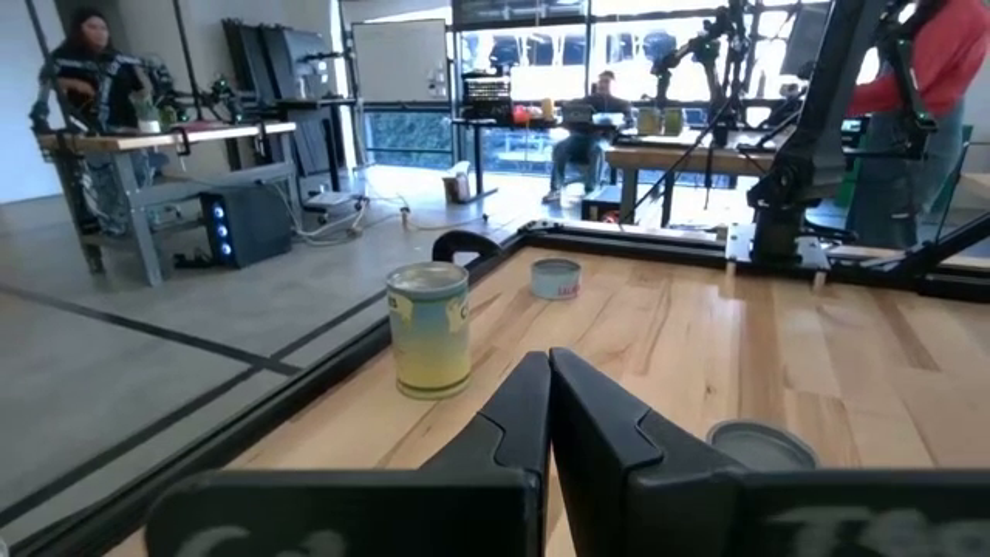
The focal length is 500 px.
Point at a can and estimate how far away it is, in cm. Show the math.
Pixel: (427, 285)
Opposite edges: (427, 263), (429, 398)
Apparent size = √((429 − 427)² + (398 − 263)²) = 135 px
Actual size ≈ 11.3 cm
Distance = focal length × actual size ÷ apparent size = 500 × 11.3 ÷ 135 = 41.9 cm
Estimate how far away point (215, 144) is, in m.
3.50
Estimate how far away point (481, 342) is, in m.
0.51
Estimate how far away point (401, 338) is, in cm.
40.9
